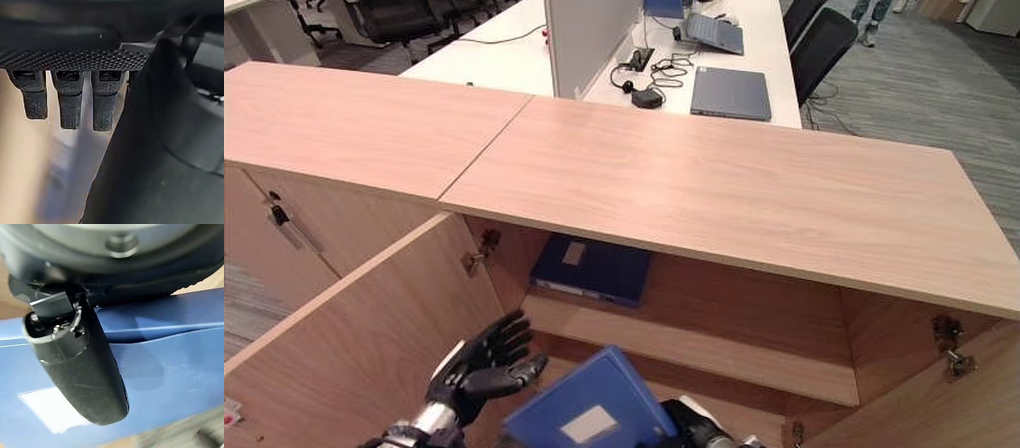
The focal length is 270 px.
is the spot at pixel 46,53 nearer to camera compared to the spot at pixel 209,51 No
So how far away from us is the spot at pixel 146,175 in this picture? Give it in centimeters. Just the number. 6.0
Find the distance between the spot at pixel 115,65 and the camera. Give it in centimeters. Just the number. 10.0
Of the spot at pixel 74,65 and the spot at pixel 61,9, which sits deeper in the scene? spot at pixel 74,65
